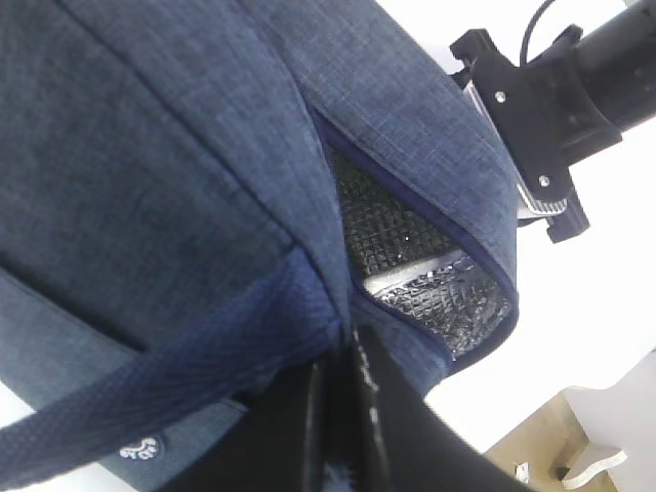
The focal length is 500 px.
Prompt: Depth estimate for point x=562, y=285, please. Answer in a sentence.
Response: It's 41.4 cm away.

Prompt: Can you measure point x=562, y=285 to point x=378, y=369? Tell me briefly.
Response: Looks like 36.4 cm.

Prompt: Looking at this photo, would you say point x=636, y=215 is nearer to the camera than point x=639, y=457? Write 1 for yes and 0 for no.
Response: 1

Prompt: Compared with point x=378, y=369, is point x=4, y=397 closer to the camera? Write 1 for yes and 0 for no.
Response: 0

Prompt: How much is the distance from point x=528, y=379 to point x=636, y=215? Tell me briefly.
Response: approx 22.9 cm

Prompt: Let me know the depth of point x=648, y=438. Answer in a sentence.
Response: It's roughly 126.9 cm from the lens.

